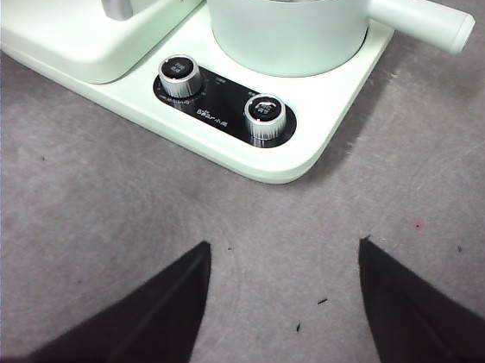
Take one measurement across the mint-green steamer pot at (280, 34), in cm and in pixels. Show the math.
Physical span ≈ 21.0 cm
Edge pixels: (211, 15), (469, 15)
Span in the image = 469 − 211 = 258 px
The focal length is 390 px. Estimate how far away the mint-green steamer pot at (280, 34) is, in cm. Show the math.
Distance = focal length × physical span ÷ span in the image = 390 × 21.0 ÷ 258 = 31.7 cm
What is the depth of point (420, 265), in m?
0.32
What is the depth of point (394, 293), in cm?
8.9
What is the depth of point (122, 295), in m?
0.30
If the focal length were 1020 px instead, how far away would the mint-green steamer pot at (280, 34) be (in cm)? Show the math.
Distance = focal length × physical span ÷ span in the image = 1020 × 21.0 ÷ 258 = 83.0 cm
